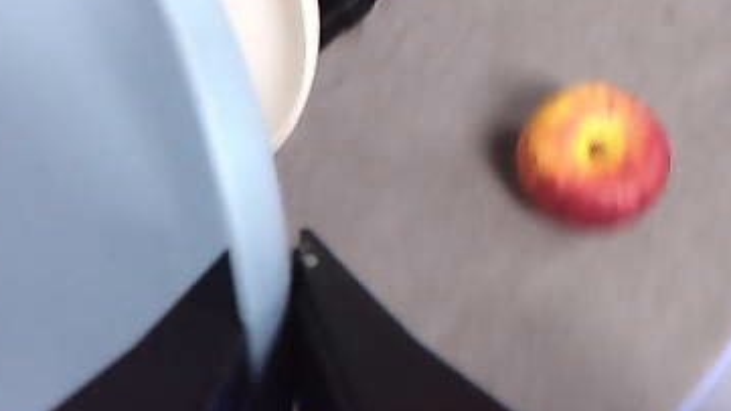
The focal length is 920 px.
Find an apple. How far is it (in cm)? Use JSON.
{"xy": [592, 146], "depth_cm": 47.5}
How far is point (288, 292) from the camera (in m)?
0.113
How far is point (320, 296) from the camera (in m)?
0.108
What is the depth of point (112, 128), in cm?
14.5
